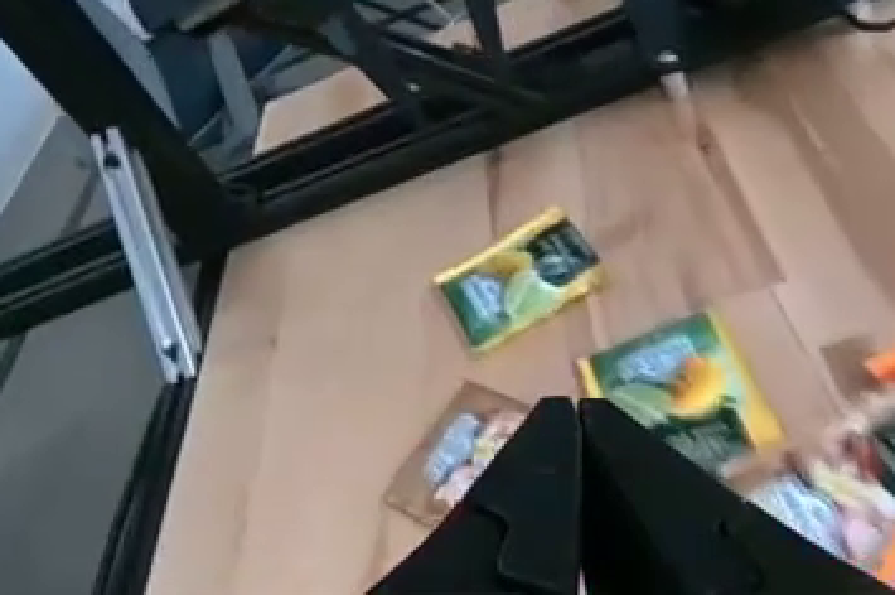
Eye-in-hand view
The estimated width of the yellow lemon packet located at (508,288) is 7.6 centimeters.
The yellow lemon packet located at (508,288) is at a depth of 40.9 centimeters.
